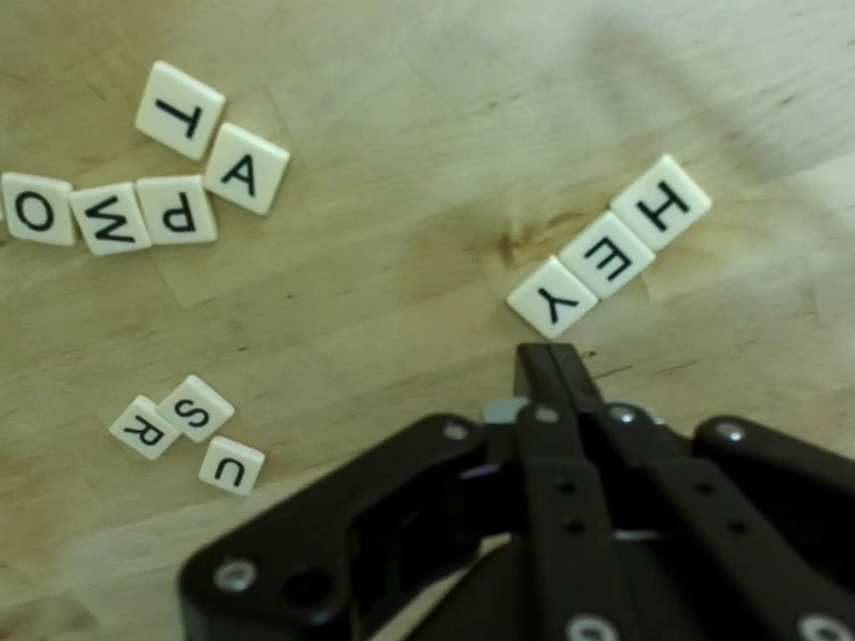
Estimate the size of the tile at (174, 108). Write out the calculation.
Actual span ≈ 1.9 cm
Edges: (144, 92), (214, 129)
Span in pixels = √((214 − 144)² + (129 − 92)²) = 79 px
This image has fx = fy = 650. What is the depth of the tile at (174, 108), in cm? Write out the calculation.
Distance from the camera = focal length × actual span / span in pixels = 650 × 1.9 / 79 = 15.6 cm
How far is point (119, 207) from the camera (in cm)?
18.0
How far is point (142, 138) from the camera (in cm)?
17.4
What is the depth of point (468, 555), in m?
0.12
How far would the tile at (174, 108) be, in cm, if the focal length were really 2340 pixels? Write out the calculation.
Distance from the camera = focal length × actual span / span in pixels = 2340 × 1.9 / 79 = 56.3 cm
